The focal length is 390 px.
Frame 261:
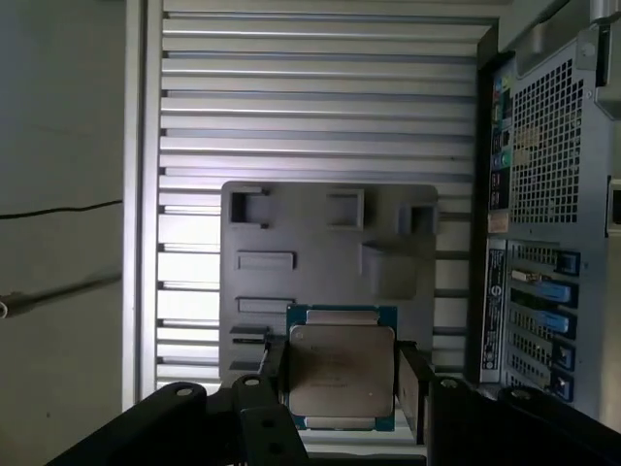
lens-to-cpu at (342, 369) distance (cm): 15.6
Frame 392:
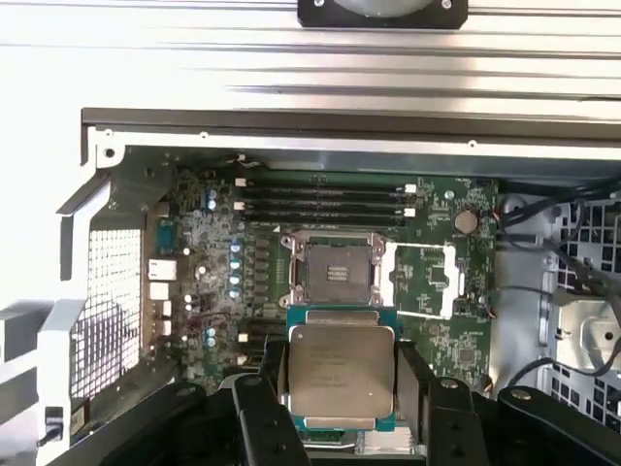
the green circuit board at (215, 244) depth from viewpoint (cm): 35.0
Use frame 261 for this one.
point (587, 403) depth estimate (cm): 23.1
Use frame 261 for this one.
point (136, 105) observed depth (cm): 39.1
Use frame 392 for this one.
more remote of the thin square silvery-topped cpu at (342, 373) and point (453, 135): point (453, 135)
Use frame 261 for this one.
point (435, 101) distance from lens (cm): 38.6
